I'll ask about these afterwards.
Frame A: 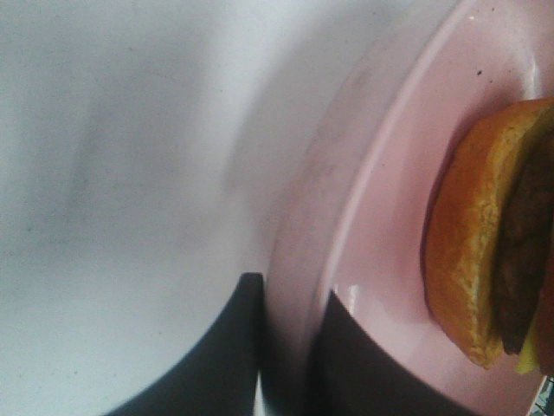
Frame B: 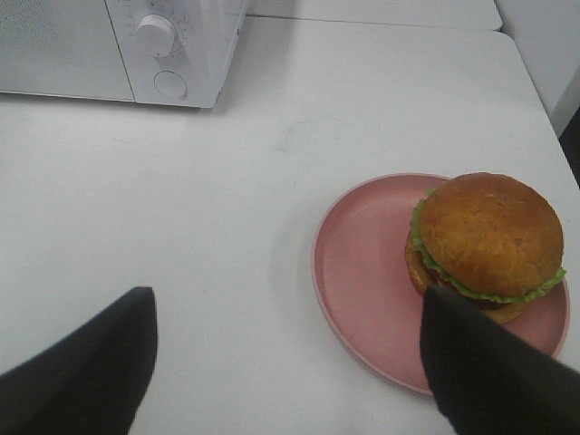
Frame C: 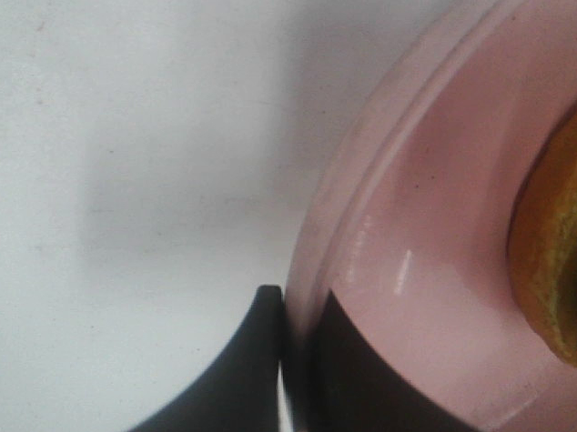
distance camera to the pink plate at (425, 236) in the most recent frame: 0.134 m
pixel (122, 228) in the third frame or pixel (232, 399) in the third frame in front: Pixel (232, 399) in the third frame
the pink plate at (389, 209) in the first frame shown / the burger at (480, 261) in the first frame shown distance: 0.032 m
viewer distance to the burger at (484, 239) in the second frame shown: 0.307 m
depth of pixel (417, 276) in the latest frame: 0.137 m
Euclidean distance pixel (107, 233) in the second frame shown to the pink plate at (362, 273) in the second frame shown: 0.238 m
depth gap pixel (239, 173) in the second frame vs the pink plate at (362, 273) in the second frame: 0.086 m
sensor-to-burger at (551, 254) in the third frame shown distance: 0.137 m
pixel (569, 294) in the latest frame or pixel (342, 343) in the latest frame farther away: Pixel (569, 294) in the latest frame
